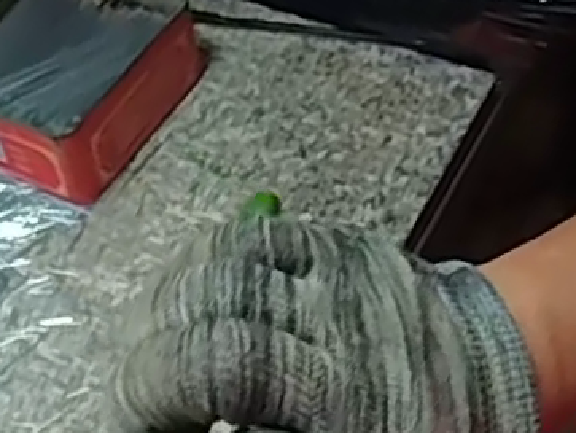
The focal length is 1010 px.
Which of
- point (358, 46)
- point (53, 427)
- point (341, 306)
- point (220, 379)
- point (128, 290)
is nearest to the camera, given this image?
point (220, 379)

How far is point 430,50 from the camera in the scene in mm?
586

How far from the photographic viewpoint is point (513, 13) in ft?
1.925

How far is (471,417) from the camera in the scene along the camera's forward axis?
26.0 centimetres

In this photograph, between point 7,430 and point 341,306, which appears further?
point 7,430

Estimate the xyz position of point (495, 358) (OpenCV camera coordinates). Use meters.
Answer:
(0.057, 0.039, 0.276)

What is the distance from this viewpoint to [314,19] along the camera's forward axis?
60.7cm

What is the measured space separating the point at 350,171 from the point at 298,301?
0.292 metres

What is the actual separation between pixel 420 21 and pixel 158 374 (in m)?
0.418

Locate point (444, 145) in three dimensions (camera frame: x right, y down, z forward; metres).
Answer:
(0.082, -0.037, 0.534)

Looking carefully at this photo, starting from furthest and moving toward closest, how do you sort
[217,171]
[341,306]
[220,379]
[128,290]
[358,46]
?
[358,46], [217,171], [128,290], [341,306], [220,379]

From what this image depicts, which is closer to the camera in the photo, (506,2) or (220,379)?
(220,379)

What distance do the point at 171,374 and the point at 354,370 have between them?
43 millimetres

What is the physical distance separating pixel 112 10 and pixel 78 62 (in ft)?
0.166

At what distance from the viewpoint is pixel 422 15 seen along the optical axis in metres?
0.598

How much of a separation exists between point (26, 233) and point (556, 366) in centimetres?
29.6

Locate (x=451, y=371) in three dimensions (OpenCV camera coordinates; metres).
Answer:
(0.042, 0.040, 0.258)

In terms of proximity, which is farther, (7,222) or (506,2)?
(506,2)

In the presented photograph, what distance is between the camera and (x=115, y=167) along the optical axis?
52.7 cm

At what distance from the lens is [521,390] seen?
0.276 metres

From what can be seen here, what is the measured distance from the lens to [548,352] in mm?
294

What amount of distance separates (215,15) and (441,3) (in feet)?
0.441

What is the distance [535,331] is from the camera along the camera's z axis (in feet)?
0.961
